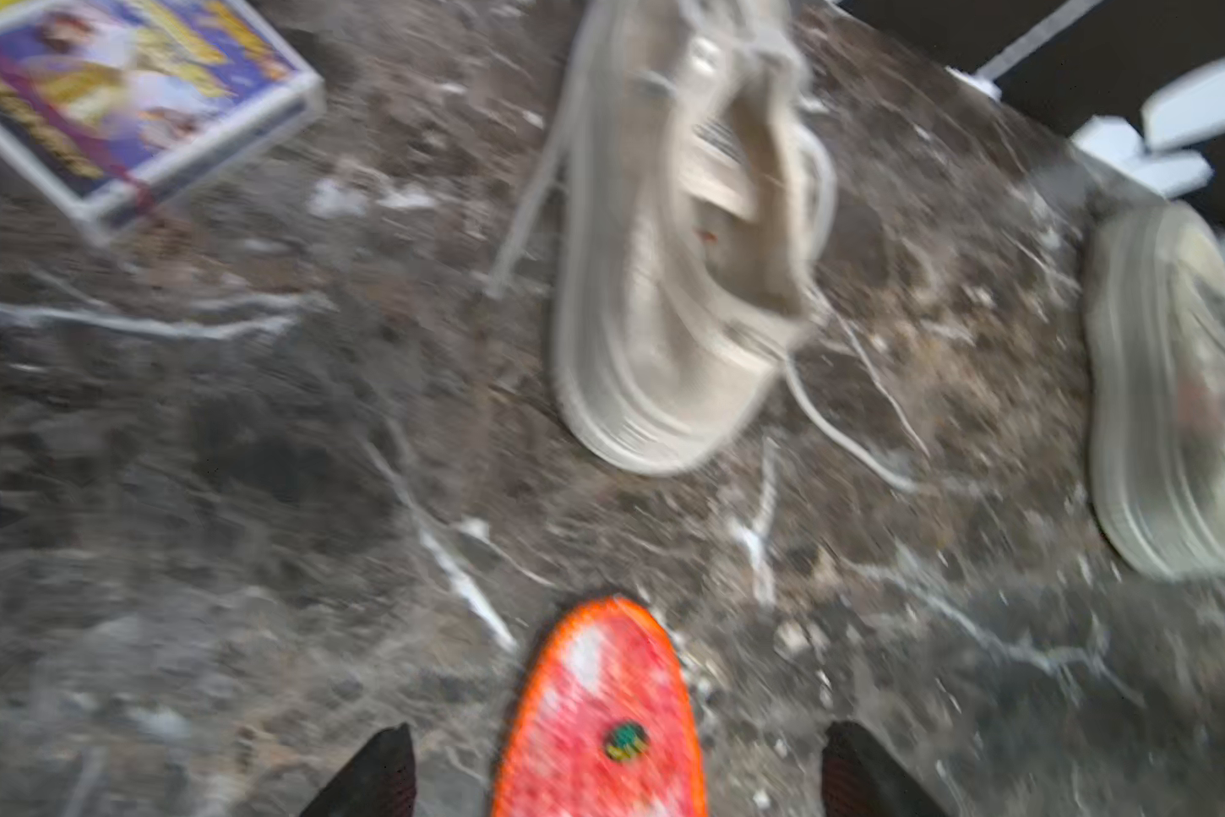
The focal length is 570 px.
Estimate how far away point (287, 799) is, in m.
0.166
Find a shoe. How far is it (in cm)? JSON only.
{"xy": [1206, 405], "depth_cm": 32.5}
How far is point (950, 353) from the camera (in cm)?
33.6
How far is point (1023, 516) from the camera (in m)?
0.327
